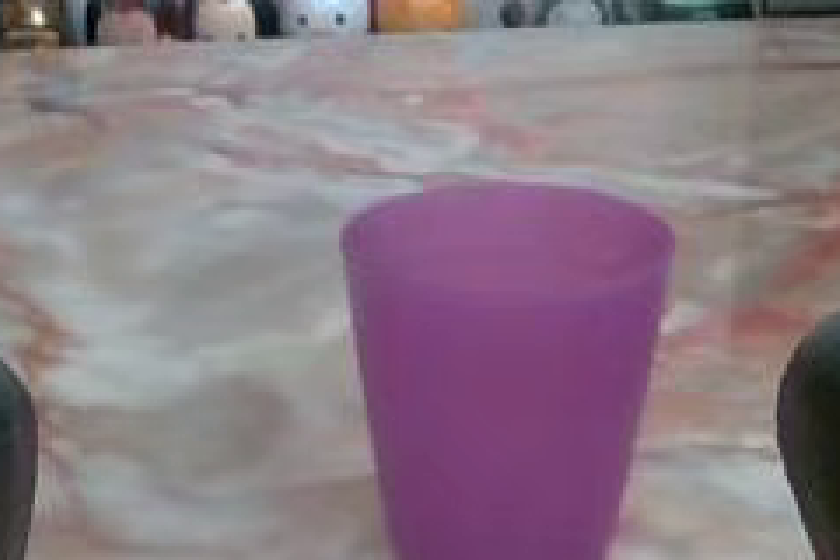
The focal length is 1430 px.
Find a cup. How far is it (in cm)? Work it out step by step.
Position in the image: (509, 386)
Opposite edges: (362, 390), (645, 390)
Size in pixels = 645 − 362 = 283 px
Actual size ≈ 6.1 cm
Depth = focal length × actual size ÷ size in pixels = 1430 × 6.1 ÷ 283 = 30.8 cm
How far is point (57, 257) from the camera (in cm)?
55.7
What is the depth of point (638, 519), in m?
0.360
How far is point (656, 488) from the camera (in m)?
0.373
